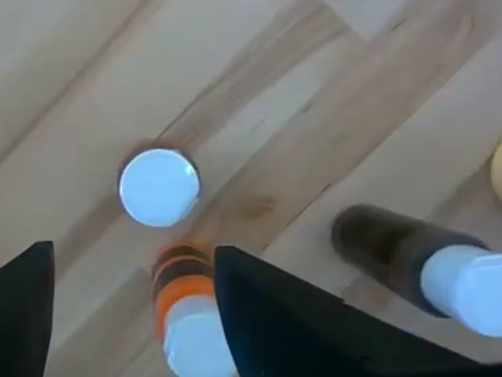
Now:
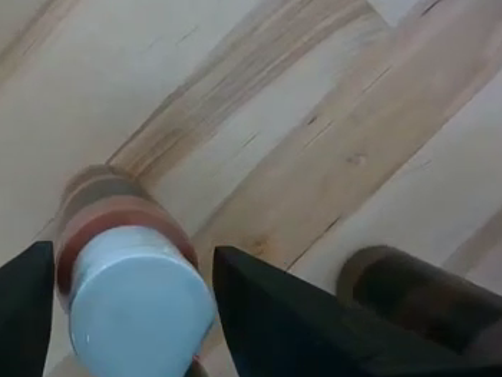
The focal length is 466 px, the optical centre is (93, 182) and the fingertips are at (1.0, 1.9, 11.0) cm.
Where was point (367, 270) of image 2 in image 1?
[357, 223]
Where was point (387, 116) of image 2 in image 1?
[366, 107]
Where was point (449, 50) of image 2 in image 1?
[413, 57]
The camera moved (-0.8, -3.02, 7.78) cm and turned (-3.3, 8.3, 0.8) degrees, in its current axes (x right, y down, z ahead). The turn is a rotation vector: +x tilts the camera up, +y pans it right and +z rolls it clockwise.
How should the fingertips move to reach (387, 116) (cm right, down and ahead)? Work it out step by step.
Same point in image 1: (366, 107)
Lens distortion: small
Corrected for the turn = (366, 107) rotated by (3.3, -8.3, -0.8) degrees = (283, 82)
Parallax in x = 283 - 387 = -104 px
Pixels from centre = 283 - 93 = 190 px
Depth = (focal length × move right - pixels from centre × move ahead) / parallax = (466 × (-0.8) - 190 × 7.78) / (-104) = (-372.8 - 1478.2) / (-104) = -1851 / (-104) = 17.8 cm
Right of the camera ≈ 11.4 cm
Down from the camera ≈ -2.5 cm
Offset = (right, down, depth) - fingertips = (11.4, -2.5, 17.8) - (1.0, 1.9, 11.0) = (10.4, -4.4, 6.8) cm
Is that point where the fingertips would close? no
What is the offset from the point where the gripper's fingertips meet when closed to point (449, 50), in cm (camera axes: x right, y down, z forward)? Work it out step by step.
Same point in image 1: (413, 57)
Lens distortion: small
Corrected for the turn = (413, 57) rotated by (3.3, -8.3, -0.8) degrees = (325, 36)
Parallax in x = 325 - 449 = -124 px
Pixels from centre = 325 - 93 = 232 px
Depth = (focal length × move right - pixels from centre × move ahead) / parallax = (466 × (-0.8) - 232 × 7.78) / (-124) = (-372.8 - 1804.96) / (-124) = -2177.76 / (-124) = 17.6 cm
Right of the camera ≈ 13.7 cm
Down from the camera ≈ -5.0 cm
Offset = (right, down, depth) - fingertips = (13.7, -5.0, 17.6) - (1.0, 1.9, 11.0) = (12.7, -6.9, 6.6) cm
Is that point where the fingertips would close? no
